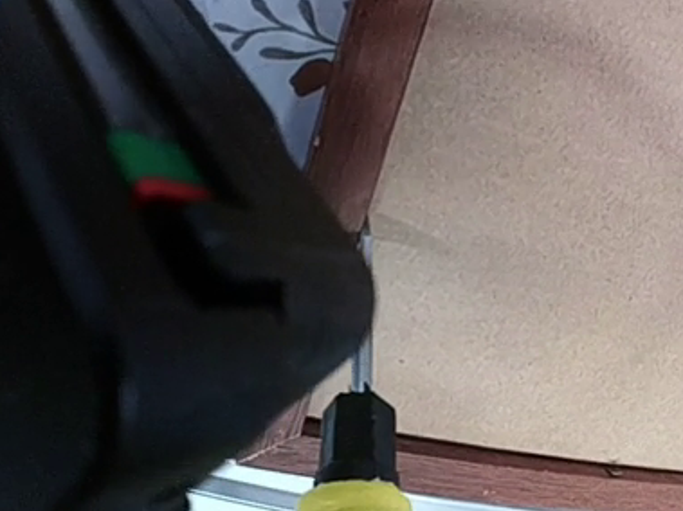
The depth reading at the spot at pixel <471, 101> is 13.5 centimetres.
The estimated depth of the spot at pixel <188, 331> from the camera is 2.8 centimetres.
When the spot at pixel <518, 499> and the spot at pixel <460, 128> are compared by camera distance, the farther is the spot at pixel <518, 499>.
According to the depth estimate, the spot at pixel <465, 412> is 16.8 centimetres from the camera.
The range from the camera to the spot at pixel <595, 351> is 16.3 centimetres.
